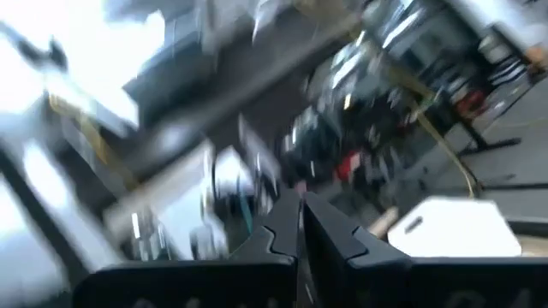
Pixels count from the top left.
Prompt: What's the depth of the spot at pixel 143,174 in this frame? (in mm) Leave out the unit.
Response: 3239

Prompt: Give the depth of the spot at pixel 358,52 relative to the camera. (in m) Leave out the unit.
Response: 3.963

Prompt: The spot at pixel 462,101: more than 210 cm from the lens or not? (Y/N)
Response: Y

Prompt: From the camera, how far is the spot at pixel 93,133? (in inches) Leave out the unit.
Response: 124.2

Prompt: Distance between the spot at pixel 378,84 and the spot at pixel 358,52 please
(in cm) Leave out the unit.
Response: 54.3

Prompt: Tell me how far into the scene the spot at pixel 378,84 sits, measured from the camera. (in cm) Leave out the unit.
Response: 394.0

